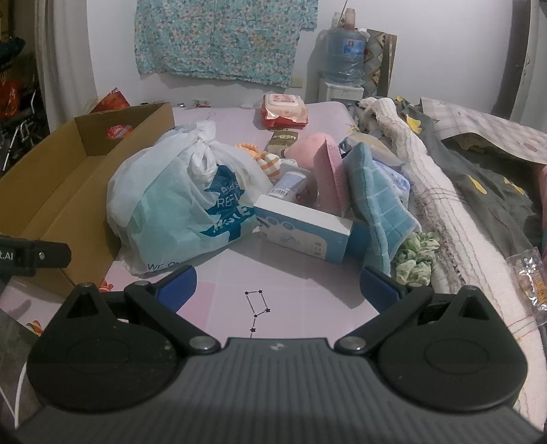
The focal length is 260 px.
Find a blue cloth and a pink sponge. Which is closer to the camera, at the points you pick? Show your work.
Blue cloth: pixel (248, 40), depth ≈ 145.6 cm
Pink sponge: pixel (329, 173), depth ≈ 27.9 cm
Compare the depths: 27.9 < 145.6
Closer: pink sponge
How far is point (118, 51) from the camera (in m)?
1.226
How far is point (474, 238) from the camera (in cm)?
27.7
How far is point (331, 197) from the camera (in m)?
0.281
